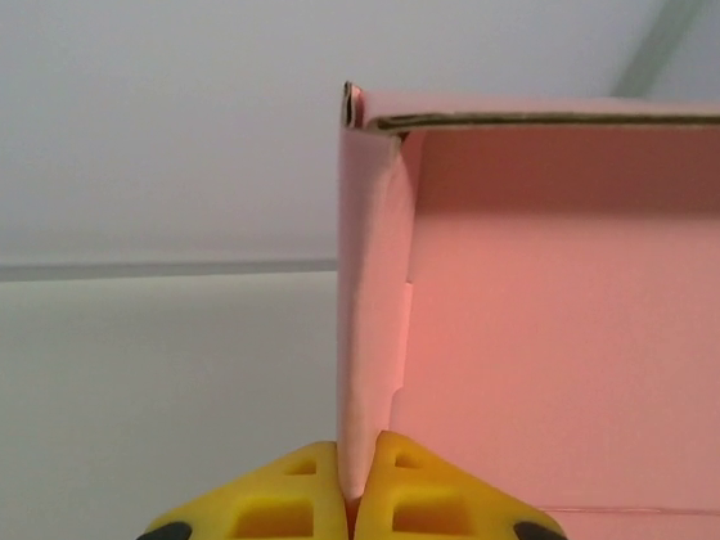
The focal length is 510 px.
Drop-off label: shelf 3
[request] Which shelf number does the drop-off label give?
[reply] The drop-off label gives shelf 3.
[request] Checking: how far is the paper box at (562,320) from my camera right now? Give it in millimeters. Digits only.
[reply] 126
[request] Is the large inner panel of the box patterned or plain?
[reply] It is plain, with no printed pattern on it.
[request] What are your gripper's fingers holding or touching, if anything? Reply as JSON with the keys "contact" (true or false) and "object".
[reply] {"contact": true, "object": "side wall of a pink cardboard box"}
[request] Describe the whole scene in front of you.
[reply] An open pink cardboard box fills the right side of the view, with its brown cut edges showing along the rim. Two yellow gripper fingers come in from the bottom at the box's side wall. The background is made up of plain, pale surfaces.
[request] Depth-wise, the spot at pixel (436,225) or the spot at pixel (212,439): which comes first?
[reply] spot at pixel (436,225)
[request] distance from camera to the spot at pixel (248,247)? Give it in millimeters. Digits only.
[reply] 626
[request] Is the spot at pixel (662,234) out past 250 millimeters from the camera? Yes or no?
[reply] No
